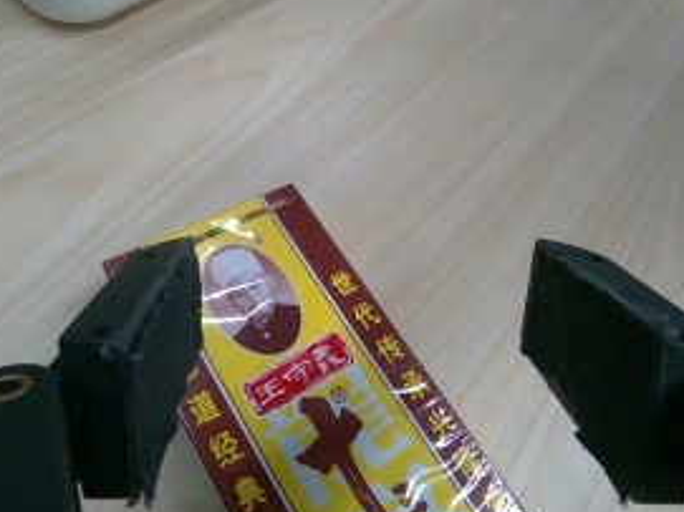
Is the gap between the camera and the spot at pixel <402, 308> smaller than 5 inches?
no
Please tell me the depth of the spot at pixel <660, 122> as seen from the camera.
9.9 inches
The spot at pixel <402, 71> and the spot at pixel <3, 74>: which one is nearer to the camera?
the spot at pixel <3, 74>
